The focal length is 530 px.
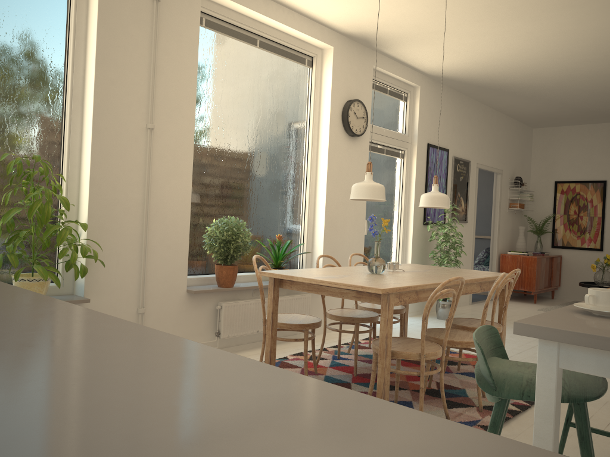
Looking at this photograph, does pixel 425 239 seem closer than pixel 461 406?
No

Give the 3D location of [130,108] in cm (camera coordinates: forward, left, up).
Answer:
(349, 115, 77)

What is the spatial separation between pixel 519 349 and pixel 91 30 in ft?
14.2

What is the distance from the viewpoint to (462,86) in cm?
675

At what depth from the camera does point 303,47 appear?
492cm

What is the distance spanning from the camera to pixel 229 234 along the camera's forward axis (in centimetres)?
397

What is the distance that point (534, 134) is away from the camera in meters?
9.20

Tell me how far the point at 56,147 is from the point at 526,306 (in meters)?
6.68

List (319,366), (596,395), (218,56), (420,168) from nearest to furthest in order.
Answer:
(596,395) → (319,366) → (218,56) → (420,168)

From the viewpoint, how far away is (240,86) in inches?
174

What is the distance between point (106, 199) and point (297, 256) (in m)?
2.09

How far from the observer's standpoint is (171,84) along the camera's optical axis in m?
3.71

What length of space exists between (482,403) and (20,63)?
3.45m

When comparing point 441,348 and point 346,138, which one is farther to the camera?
point 346,138

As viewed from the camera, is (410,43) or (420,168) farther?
(420,168)

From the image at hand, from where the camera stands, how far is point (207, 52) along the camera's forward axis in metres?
4.15

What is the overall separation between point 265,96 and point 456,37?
1.95 metres

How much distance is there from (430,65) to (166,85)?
3.39m

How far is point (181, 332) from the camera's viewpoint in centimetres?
387

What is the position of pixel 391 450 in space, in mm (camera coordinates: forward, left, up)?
(327, -54, -140)

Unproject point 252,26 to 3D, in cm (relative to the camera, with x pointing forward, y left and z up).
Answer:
(444, 44, 167)

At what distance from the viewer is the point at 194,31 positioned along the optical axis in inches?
151

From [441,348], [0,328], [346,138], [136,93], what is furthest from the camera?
[346,138]
